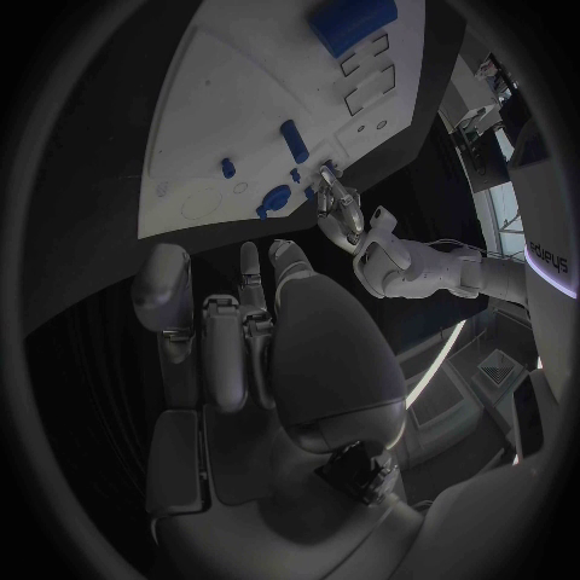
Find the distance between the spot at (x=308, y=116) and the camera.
15.2 centimeters
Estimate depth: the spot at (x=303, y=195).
41.1 centimeters
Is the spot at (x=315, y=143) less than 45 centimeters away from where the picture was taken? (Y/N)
Y
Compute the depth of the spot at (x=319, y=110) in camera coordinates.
14.8 centimeters
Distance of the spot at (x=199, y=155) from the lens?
13.0 centimeters
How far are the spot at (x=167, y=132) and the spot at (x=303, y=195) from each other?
37.0 centimeters
